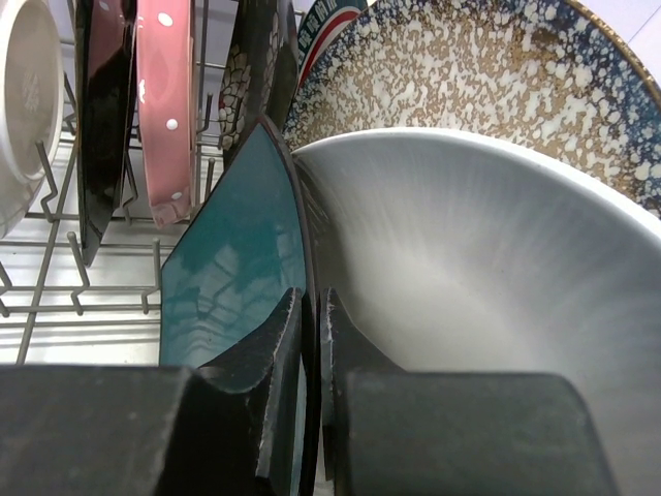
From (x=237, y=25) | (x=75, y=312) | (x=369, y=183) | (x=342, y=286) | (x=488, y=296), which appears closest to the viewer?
(x=488, y=296)

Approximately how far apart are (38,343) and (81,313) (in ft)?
0.110

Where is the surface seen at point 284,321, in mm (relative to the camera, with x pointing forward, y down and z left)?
(108, 18, 12)

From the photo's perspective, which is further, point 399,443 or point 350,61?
point 350,61

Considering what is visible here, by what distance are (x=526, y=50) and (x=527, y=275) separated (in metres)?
0.103

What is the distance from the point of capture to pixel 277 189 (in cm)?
17.5

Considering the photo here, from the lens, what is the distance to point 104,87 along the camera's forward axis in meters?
0.200

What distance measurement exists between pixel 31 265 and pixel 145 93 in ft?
0.661

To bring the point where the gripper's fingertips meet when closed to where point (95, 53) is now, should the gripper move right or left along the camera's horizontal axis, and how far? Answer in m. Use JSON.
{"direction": "left", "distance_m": 0.098}

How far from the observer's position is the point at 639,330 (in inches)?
2.60

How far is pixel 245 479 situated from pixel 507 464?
0.158ft

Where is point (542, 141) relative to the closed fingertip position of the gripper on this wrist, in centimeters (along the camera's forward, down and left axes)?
(0.1, -5.9, -8.6)

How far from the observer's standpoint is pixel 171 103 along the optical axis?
21.8cm

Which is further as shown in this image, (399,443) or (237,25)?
(237,25)

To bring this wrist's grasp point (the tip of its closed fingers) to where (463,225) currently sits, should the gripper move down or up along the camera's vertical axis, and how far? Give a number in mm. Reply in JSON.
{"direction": "up", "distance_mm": 24}

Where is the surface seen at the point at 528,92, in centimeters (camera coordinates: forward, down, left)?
(15.3, -6.1, -7.5)

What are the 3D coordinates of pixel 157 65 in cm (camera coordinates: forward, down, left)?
(21.1, -9.9, 9.1)

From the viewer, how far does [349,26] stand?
224mm

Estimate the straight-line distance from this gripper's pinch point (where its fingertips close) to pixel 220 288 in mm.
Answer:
103

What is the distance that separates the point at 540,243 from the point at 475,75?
0.118 meters

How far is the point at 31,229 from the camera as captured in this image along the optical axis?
0.330 m

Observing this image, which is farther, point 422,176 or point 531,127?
point 531,127

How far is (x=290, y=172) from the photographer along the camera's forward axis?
162mm

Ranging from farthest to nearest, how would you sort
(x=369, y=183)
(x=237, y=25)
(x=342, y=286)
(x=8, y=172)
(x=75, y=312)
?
(x=237, y=25) > (x=75, y=312) > (x=8, y=172) > (x=342, y=286) > (x=369, y=183)

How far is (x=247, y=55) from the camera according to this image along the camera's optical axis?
36.8 centimetres

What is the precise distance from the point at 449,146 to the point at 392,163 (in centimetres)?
2.9

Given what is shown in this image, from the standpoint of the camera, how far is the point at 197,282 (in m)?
0.264
